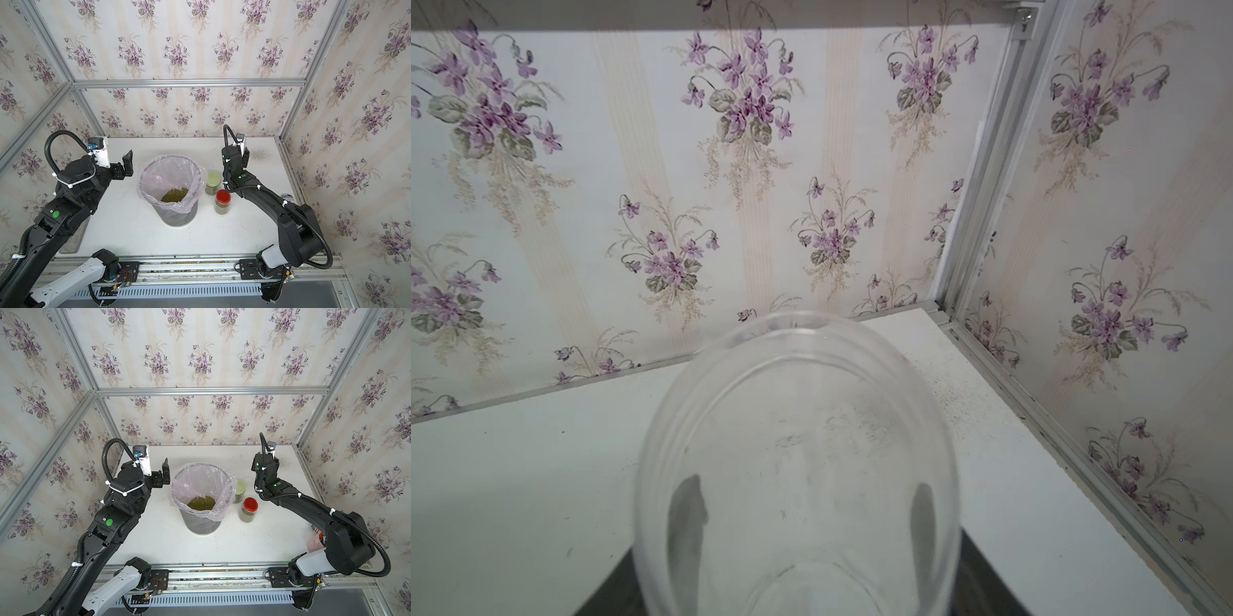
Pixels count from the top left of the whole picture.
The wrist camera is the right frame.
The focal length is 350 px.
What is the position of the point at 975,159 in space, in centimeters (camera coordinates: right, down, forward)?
(21.7, -19.7, 49.9)

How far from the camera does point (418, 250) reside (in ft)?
1.089

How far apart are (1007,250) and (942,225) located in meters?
0.099

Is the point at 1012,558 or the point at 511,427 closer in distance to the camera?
the point at 1012,558

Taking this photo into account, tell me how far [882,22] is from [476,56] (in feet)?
1.260

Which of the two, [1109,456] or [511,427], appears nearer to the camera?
[511,427]

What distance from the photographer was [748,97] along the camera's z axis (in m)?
0.374

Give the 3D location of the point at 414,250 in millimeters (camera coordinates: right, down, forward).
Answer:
(-409, -54, 330)

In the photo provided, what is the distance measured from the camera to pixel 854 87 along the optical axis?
406mm

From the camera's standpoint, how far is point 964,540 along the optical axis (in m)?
0.074

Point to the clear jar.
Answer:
(803, 421)

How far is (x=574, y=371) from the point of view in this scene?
458mm

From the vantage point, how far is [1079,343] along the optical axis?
1.458ft

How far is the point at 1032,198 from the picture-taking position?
468 mm

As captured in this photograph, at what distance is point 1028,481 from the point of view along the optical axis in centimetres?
37.3

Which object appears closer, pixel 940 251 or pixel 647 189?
pixel 647 189

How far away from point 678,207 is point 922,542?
1.357 ft

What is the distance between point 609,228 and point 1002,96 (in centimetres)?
50.5
